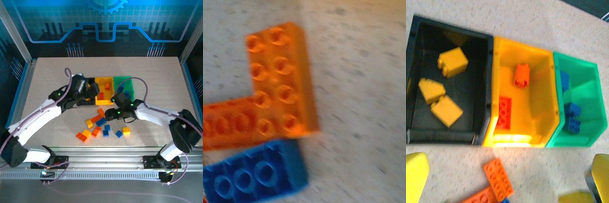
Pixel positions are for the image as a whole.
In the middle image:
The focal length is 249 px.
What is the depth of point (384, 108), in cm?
14.2
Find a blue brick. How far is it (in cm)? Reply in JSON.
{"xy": [252, 175], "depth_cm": 14.6}
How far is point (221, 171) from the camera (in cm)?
15.6
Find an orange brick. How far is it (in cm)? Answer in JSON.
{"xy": [230, 126], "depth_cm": 16.3}
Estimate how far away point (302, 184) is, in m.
0.15
